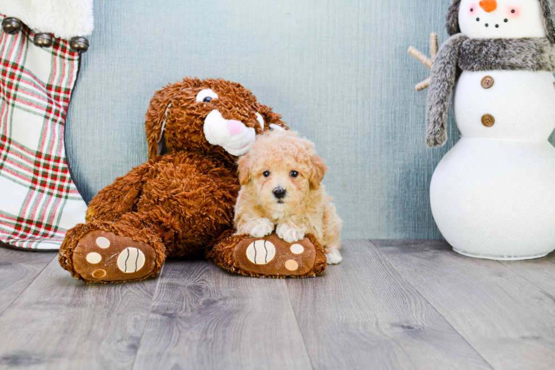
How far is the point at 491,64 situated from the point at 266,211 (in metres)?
0.67

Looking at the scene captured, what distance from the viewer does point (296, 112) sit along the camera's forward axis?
1387mm

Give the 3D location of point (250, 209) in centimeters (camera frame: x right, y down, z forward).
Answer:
(-6, 6, 108)

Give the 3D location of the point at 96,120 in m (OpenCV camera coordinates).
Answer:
(-0.52, -0.18, 1.35)

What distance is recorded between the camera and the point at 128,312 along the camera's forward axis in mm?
822

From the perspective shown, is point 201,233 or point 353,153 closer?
point 201,233

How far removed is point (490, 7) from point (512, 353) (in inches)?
33.1

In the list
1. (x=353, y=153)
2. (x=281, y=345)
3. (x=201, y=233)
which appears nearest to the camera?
(x=281, y=345)

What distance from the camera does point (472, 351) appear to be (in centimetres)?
70

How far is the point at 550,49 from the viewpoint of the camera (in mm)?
1159

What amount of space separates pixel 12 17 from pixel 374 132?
103 centimetres

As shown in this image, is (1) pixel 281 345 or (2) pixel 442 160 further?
(2) pixel 442 160

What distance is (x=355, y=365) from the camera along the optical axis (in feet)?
2.14

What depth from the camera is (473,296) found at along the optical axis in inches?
36.9

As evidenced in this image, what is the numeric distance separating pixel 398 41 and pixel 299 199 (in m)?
0.66

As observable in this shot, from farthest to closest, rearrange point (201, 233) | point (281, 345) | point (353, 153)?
point (353, 153) → point (201, 233) → point (281, 345)

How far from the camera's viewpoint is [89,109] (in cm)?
134

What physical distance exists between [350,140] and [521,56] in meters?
0.49

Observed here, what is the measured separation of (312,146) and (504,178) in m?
0.49

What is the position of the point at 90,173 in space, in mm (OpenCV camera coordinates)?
(-536, -33, 1356)

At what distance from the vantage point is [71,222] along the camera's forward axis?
1.30 m

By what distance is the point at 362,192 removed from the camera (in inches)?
55.7
